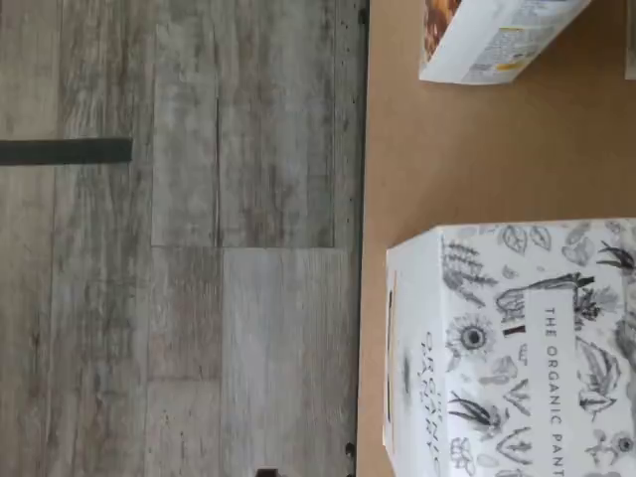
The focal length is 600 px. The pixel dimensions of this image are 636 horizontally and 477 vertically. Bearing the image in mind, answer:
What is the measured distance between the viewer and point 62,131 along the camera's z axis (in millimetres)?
446

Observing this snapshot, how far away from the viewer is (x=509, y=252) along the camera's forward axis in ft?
0.610

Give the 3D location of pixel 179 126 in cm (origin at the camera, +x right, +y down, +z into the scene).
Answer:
(-10.9, -9.1, 44.6)

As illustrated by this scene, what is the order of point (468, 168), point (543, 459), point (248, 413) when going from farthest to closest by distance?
point (248, 413)
point (468, 168)
point (543, 459)

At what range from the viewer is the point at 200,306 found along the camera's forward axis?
0.439m

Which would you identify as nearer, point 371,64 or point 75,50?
point 371,64

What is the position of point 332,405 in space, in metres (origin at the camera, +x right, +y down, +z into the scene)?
(0.004, 0.114, 0.437)

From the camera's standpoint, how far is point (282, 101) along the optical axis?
1.467ft

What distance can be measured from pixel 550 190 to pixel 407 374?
7.21 inches

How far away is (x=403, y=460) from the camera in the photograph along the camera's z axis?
0.269m

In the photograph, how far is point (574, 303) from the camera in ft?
0.600

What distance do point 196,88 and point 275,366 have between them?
8.40 inches

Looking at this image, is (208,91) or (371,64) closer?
(371,64)

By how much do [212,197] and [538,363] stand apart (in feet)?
1.015

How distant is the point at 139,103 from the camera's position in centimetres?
44.6

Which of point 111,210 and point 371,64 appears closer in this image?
point 371,64

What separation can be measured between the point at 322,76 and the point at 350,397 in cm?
23.9

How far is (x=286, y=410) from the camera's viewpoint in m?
0.436

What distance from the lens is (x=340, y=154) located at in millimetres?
446

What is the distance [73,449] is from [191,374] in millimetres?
99

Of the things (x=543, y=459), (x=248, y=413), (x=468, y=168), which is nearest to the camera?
(x=543, y=459)

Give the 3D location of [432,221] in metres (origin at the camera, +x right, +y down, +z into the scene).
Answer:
(0.066, -0.017, 0.370)

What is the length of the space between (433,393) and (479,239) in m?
0.055
